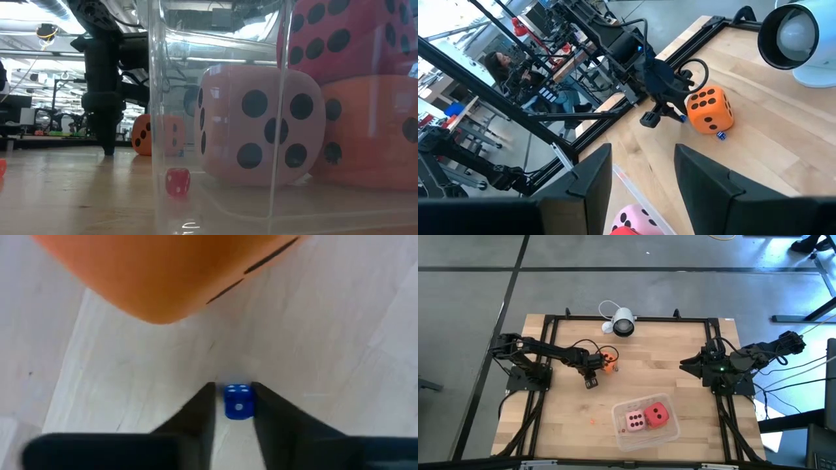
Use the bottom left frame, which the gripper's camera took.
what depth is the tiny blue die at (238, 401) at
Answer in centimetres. Approximately 10 centimetres.
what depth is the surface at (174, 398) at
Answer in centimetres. Approximately 11 centimetres.
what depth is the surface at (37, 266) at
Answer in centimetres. Approximately 10 centimetres.
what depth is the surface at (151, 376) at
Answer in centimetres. Approximately 11 centimetres.
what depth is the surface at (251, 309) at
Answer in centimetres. Approximately 10 centimetres.
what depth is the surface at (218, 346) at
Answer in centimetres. Approximately 11 centimetres.
